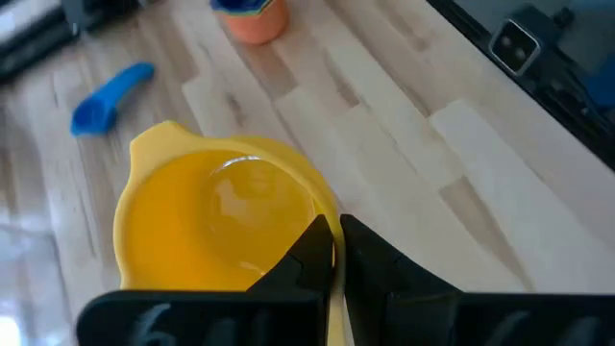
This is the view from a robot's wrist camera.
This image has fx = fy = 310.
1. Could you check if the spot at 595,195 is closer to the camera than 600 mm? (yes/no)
yes
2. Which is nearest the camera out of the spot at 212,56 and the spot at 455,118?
spot at 455,118
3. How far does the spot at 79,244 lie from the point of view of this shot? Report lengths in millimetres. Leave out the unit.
370
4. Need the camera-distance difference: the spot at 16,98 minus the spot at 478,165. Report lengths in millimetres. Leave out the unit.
184
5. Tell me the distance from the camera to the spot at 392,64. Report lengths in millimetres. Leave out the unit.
357
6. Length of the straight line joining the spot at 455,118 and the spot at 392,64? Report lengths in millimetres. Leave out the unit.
96
